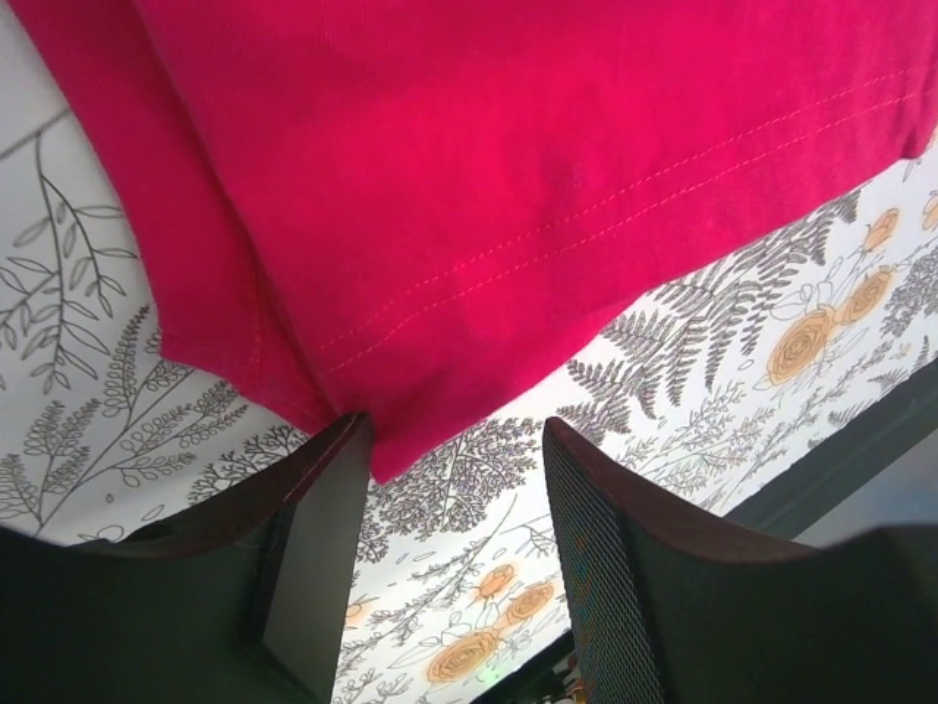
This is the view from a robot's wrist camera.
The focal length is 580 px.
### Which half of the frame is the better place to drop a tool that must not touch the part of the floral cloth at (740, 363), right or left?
Left.

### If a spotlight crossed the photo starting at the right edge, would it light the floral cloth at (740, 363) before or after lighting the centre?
Before.

